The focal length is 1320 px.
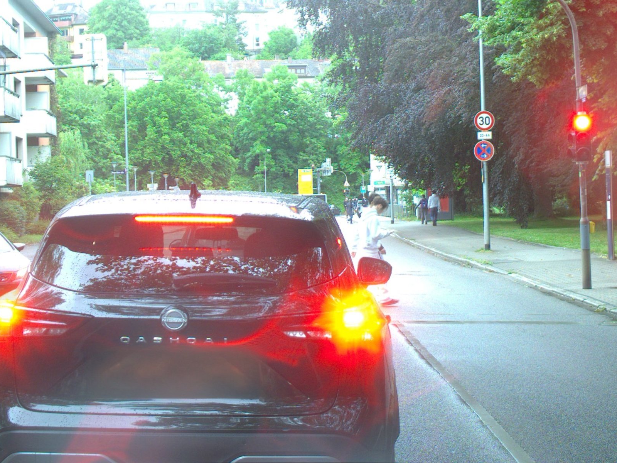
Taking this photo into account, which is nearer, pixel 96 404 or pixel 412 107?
pixel 96 404

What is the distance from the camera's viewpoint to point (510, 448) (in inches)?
336

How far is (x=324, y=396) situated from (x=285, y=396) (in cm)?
15

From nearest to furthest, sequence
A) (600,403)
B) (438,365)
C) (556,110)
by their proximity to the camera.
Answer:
1. (600,403)
2. (438,365)
3. (556,110)

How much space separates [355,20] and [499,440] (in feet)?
182

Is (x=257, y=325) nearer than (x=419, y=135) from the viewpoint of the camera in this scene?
Yes

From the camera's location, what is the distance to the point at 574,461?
8.16m

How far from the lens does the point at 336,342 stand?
5.22 meters

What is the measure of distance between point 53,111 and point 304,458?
62.0 meters

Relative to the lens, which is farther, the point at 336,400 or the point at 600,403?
the point at 600,403

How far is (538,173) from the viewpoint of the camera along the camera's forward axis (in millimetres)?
55494

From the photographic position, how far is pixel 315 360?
5125 mm

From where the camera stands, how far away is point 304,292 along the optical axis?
5151mm

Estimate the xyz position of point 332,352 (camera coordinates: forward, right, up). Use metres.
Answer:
(5.22, 0.10, -0.48)

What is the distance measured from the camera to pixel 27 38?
5582cm

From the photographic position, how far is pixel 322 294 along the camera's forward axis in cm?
534

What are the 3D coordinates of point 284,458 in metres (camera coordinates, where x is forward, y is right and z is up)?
(5.08, -0.09, -0.87)

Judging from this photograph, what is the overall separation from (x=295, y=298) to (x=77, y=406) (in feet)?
3.11

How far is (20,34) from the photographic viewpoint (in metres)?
54.0

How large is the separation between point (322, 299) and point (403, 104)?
58.4 m

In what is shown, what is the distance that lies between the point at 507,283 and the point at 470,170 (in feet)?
131

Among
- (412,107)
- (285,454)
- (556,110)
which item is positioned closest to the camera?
(285,454)

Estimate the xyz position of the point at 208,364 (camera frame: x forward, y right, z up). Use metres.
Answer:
(5.12, -0.39, -0.51)
